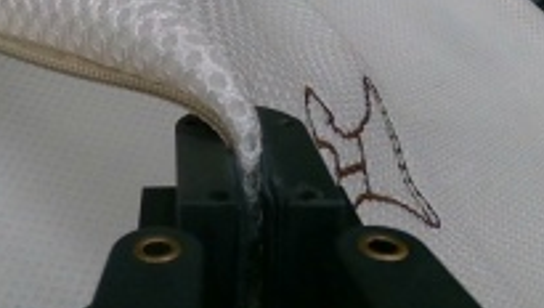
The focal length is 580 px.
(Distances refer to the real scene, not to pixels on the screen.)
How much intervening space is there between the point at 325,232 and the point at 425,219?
202mm

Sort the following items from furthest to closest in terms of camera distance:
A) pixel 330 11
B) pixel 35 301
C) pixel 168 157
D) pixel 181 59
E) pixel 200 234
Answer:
pixel 330 11, pixel 168 157, pixel 35 301, pixel 181 59, pixel 200 234

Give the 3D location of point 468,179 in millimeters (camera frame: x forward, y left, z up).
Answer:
(297, -93, -11)

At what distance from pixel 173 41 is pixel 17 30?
0.127 ft

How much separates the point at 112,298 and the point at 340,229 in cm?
3.2

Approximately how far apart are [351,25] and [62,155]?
18.0cm

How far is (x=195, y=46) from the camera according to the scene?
10.2 centimetres

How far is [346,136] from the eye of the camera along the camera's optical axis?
27.2 cm

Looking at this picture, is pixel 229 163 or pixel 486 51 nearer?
pixel 229 163

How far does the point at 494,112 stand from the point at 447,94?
0.029 m

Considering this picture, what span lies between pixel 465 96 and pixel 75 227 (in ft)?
0.732

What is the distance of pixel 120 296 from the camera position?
2.43 inches

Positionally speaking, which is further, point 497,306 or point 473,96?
point 473,96

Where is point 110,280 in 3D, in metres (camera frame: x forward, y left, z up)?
(0.064, 0.018, -0.014)

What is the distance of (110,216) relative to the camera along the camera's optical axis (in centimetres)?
21.0

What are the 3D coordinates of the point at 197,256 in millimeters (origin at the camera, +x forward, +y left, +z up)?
(69, 9, -12)

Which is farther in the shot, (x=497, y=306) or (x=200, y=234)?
(x=497, y=306)

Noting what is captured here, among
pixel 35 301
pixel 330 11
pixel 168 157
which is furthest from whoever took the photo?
pixel 330 11

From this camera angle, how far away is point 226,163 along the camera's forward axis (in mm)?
90

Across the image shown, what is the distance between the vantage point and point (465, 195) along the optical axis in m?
0.290

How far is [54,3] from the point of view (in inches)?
4.21

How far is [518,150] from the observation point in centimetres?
32.2

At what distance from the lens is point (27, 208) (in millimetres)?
197
